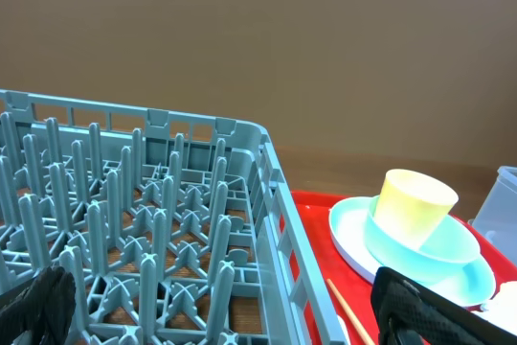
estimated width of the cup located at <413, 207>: 7.1 cm
